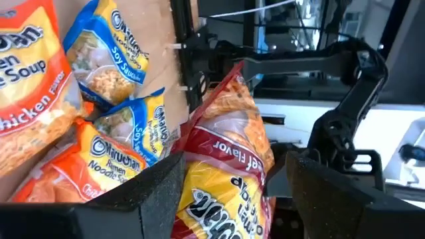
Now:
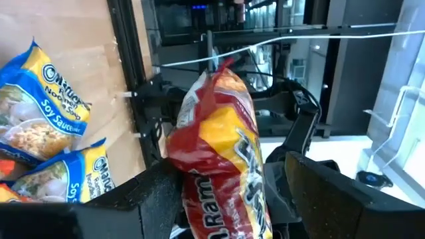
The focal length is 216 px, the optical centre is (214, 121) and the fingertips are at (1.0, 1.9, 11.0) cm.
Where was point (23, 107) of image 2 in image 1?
[98, 53]
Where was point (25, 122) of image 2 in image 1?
[100, 68]
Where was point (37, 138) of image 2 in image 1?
[109, 84]
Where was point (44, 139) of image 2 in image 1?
[114, 85]
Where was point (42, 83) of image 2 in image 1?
[111, 30]
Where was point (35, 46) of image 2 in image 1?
out of view
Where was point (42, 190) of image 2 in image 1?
[114, 131]
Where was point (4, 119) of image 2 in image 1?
[85, 63]
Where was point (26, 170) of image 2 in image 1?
[100, 113]
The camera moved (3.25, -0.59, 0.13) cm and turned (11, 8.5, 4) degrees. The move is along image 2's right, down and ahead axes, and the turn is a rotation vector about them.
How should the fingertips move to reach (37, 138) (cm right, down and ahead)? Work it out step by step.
In image 1: (109, 84)
Lens distortion: small, but there's too little parallax to triangulate reliably
Depth ~ 22.8 cm
Right of the camera ~ -19.0 cm
Down from the camera ~ 1.8 cm
From the fingertips = (right, down, depth) - fingertips = (-19.0, 1.8, 22.8) - (1.0, 1.9, 11.0) = (-20.0, -0.1, 11.8) cm
Between the fingers? no
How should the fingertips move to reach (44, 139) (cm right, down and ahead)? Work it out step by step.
In image 1: (114, 85)
Lens distortion: small, but there's too little parallax to triangulate reliably
Depth ~ 23.5 cm
Right of the camera ~ -18.8 cm
Down from the camera ~ 2.0 cm
From the fingertips = (right, down, depth) - fingertips = (-18.8, 2.0, 23.5) - (1.0, 1.9, 11.0) = (-19.8, 0.1, 12.5) cm
Between the fingers? no
